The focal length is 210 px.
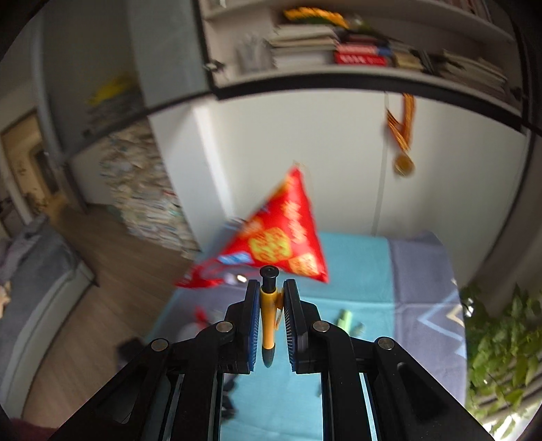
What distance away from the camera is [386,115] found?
44.2 centimetres

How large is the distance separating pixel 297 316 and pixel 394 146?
566 mm

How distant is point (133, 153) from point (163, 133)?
42.8 cm

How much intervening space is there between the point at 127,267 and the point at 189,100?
1.270 m

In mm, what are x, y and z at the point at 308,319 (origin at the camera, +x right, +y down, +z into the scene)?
(16, 42, 82)

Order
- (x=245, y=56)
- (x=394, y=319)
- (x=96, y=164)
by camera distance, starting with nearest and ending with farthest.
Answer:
(x=394, y=319) → (x=245, y=56) → (x=96, y=164)

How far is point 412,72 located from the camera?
352mm

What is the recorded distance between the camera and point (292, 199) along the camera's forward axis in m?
0.344

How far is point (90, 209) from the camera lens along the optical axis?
2.233 m

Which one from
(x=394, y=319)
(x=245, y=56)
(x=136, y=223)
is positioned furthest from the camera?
(x=136, y=223)

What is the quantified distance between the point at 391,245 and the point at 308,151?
0.344 meters

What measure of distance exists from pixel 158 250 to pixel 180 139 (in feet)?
3.182

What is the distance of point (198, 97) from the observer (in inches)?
20.31

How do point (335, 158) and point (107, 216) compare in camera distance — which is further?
point (107, 216)

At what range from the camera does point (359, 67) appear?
405 mm

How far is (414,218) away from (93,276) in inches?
71.23

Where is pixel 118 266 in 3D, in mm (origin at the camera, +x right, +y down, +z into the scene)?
(-1117, 321, 1251)

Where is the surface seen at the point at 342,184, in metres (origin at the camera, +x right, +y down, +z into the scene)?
(0.215, -0.111, 0.614)

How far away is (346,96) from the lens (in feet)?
1.484

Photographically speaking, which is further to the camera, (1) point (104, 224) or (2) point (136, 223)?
(1) point (104, 224)

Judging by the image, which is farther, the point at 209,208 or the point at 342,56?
the point at 209,208

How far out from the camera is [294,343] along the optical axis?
0.071 meters

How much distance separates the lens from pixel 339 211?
2.220ft
